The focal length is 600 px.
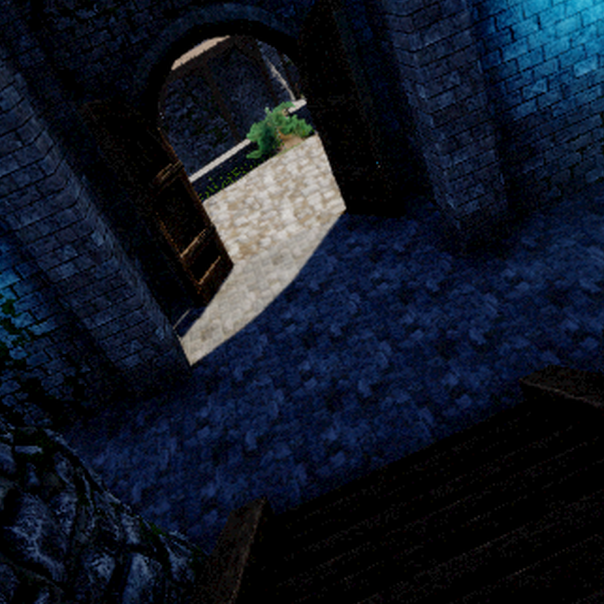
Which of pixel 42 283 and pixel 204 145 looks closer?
pixel 42 283

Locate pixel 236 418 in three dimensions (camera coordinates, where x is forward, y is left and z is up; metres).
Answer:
(7.66, 0.82, -1.52)

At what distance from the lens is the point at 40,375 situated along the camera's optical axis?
28.7 feet

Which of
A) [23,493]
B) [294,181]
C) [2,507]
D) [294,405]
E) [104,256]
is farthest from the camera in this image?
[294,181]

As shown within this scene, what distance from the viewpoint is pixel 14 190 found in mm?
7401

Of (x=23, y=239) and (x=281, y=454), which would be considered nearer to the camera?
(x=281, y=454)

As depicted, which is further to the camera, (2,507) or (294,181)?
(294,181)

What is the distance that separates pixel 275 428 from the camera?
7.19 metres

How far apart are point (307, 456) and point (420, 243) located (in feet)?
14.5

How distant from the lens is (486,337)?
7.05 metres

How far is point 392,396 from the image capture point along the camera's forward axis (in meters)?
6.84

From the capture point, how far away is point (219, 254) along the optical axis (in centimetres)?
1131

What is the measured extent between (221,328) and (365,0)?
17.9 ft

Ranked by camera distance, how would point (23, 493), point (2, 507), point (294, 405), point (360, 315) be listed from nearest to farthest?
point (2, 507), point (23, 493), point (294, 405), point (360, 315)

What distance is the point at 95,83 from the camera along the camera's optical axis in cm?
1012

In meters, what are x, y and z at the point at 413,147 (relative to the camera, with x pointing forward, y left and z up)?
(10.44, -1.92, 2.55)

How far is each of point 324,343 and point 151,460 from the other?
2.72m

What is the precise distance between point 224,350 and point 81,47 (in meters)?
5.04

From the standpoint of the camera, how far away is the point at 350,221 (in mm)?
11358

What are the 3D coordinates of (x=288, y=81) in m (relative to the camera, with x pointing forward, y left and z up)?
(41.28, 0.65, 14.00)

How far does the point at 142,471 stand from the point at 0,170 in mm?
3815

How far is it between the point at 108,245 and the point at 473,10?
17.7 ft

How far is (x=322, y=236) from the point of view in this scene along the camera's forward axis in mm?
11284
